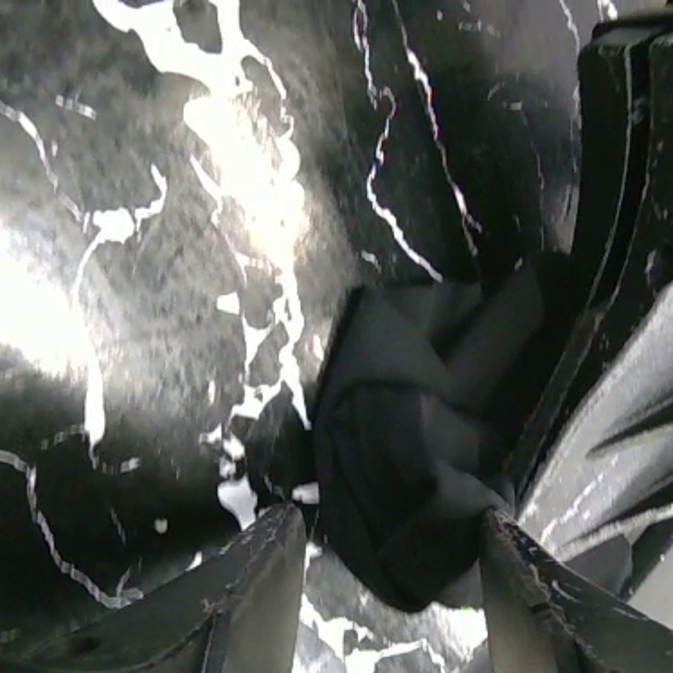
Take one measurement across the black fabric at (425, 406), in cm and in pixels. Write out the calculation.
True span: about 7.9 cm
Edges: (378, 596), (456, 286)
Apparent span = sqrt((456 - 378)^2 + (596 - 286)^2) = 320 px
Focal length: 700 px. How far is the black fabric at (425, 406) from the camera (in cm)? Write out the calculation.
Distance from the camera = focal length * true span / apparent span = 700 * 7.9 / 320 = 17.3 cm
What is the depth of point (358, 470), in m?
0.156
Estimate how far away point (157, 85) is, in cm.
12.4
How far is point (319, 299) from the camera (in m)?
0.153
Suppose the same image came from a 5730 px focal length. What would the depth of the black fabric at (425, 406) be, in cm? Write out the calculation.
Distance from the camera = focal length * true span / apparent span = 5730 * 7.9 / 320 = 141.5 cm
